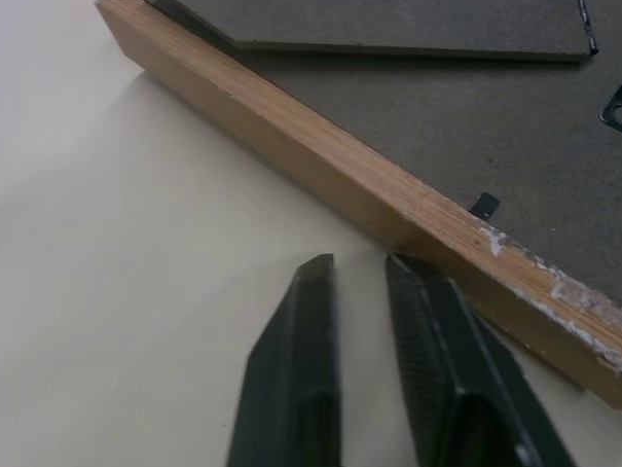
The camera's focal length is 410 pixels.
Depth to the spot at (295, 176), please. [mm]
108
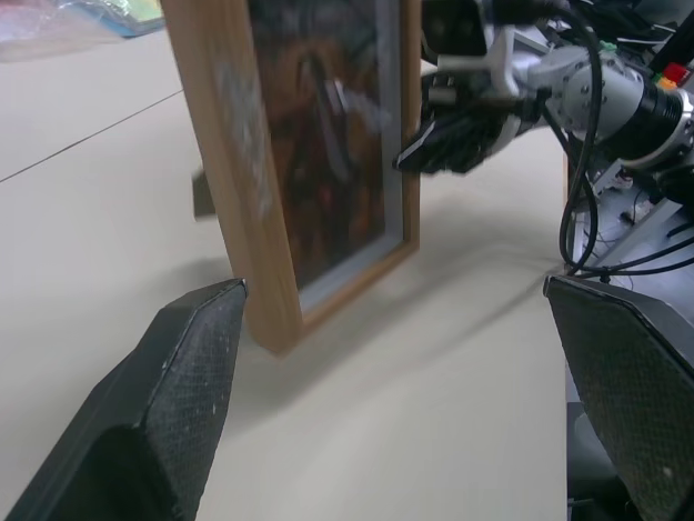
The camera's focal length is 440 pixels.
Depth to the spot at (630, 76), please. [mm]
298
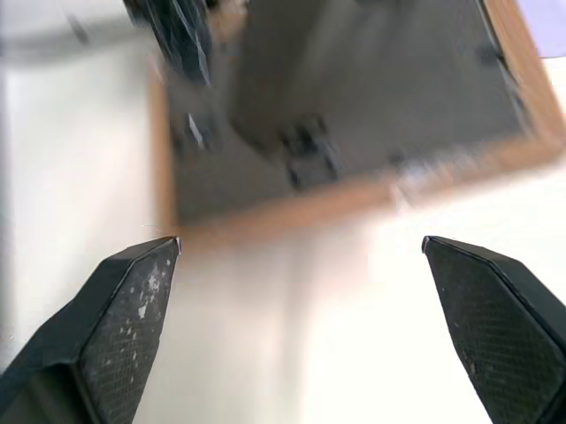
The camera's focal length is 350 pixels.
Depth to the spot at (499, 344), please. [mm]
69
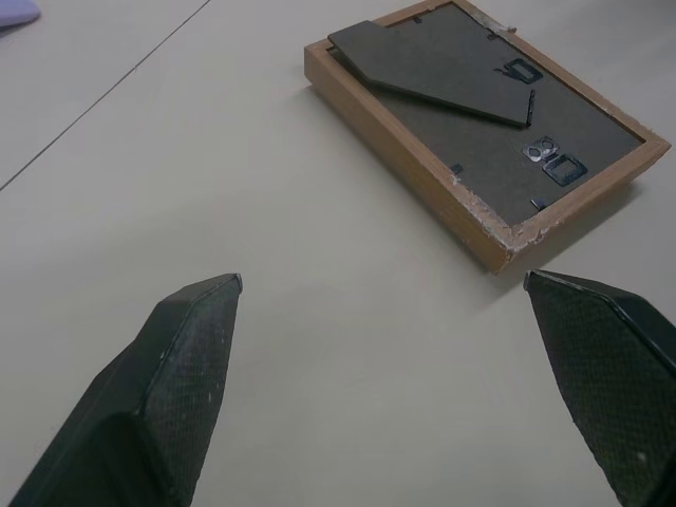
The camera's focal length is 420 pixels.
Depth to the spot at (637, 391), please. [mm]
66
